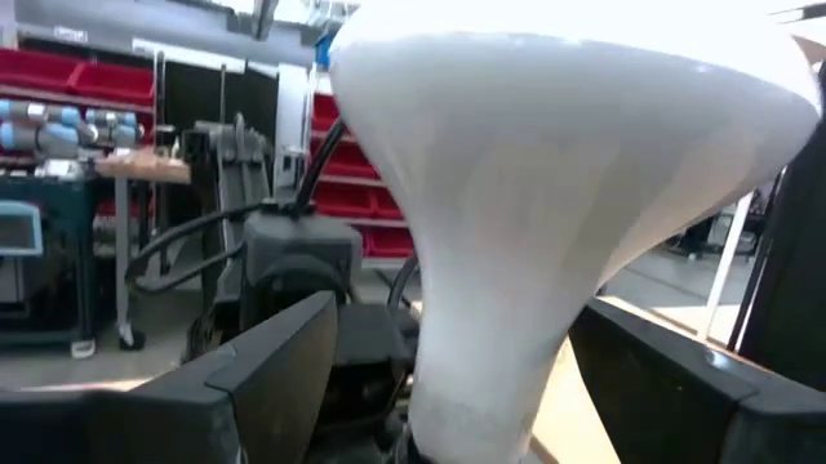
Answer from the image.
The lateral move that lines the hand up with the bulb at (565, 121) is 1.3 cm to the right.
